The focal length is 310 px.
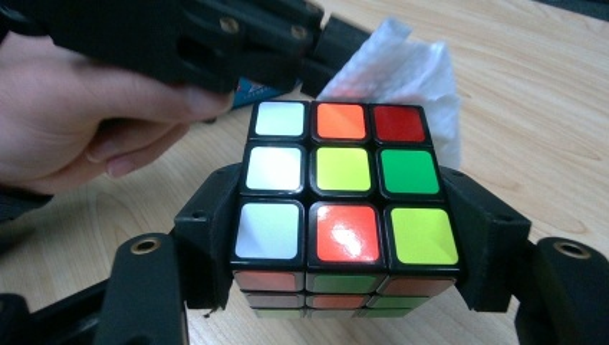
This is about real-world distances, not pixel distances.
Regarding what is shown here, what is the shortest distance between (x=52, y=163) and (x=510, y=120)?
296mm

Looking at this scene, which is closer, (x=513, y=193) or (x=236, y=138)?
(x=513, y=193)

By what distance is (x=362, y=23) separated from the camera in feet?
1.166

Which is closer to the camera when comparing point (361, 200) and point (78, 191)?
point (361, 200)

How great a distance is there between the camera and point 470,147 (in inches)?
9.21

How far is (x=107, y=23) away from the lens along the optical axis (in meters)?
0.083

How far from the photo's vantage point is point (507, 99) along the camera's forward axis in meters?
0.261

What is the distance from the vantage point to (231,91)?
97mm

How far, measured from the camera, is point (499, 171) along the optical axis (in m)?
0.219

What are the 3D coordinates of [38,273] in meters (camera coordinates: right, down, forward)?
(-0.172, 0.066, 0.201)

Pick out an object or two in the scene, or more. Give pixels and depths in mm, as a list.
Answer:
- puzzle cube (342, 194): 83 mm

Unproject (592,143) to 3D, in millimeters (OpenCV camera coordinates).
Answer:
(211, -21, 227)

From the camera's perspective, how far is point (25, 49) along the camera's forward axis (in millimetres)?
102

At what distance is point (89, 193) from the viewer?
9.36 inches

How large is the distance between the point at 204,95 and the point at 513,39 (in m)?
0.341

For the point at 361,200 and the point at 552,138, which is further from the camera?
the point at 552,138

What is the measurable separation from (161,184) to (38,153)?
123 mm

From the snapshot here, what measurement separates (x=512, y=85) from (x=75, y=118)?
0.314 metres
